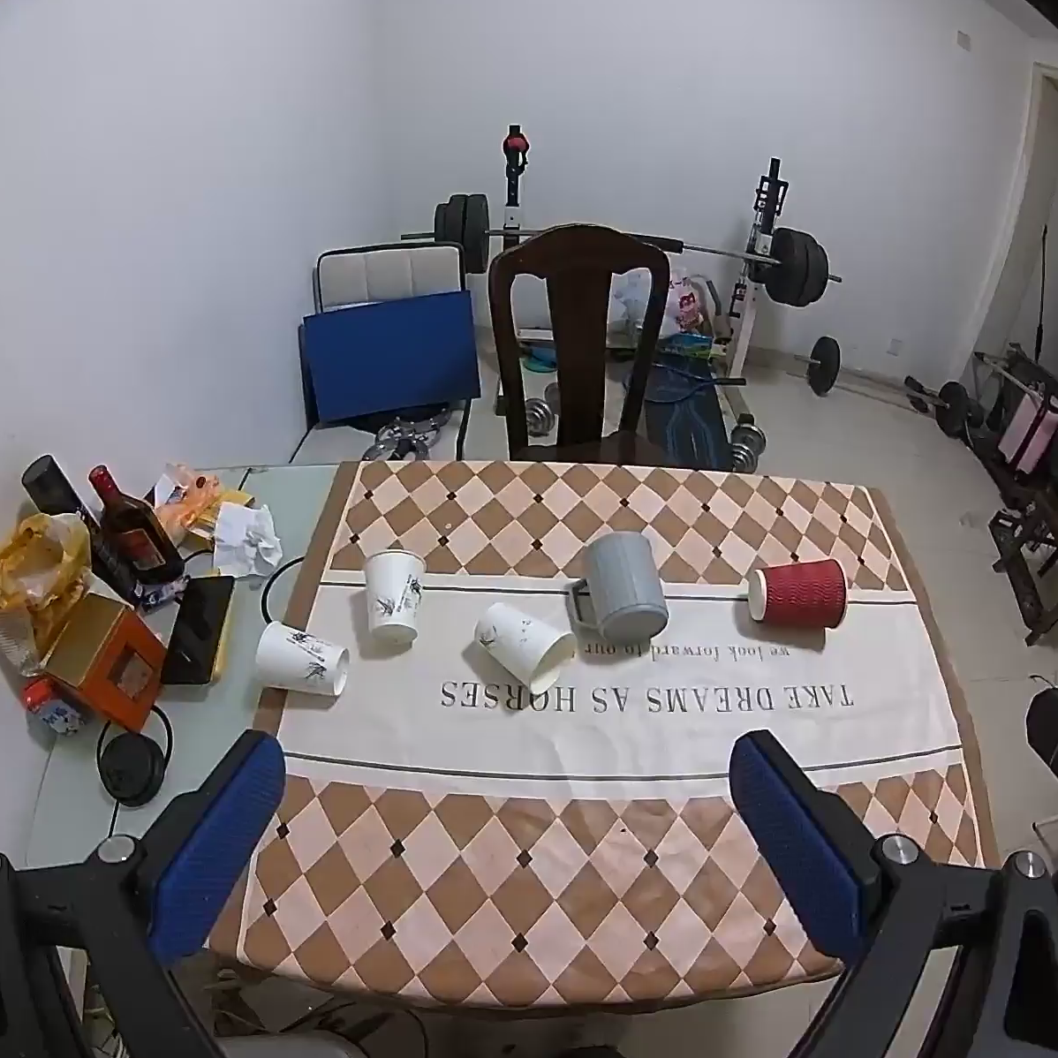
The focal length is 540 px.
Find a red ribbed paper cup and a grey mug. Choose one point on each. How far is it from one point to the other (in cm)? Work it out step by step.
Red ribbed paper cup: pixel (799, 595), depth: about 55.7 cm
Grey mug: pixel (623, 587), depth: about 55.2 cm
Gap across the image: about 21.6 cm
Depth gap = 55.7 - 55.2 = 0.5 cm
Distance = sqrt(gap across the image^2 + depth gap^2) = sqrt(21.6^2 + 0.5^2) = 21.6 cm
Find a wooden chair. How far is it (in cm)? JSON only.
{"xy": [578, 339], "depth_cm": 114.1}
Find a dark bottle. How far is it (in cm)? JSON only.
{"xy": [134, 542], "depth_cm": 59.2}
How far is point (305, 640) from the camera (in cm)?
53.7
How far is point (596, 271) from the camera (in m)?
1.034
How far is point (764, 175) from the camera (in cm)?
161.3
